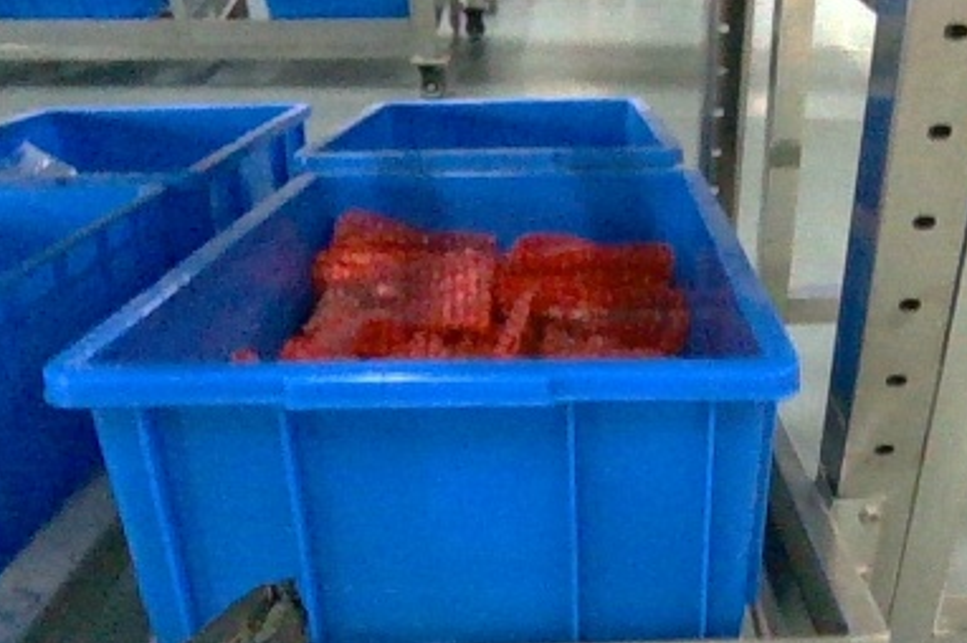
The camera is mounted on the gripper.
Robot, how far forward along the gripper's axis is the deep bin at pixel (x=451, y=499) from your fingertips? Roughly is fine.
Answer:
13 inches.
Is the gripper currently to the right of the deep bin at pixel (x=451, y=499), so that it must move left? Yes or no?
Answer:
Yes.
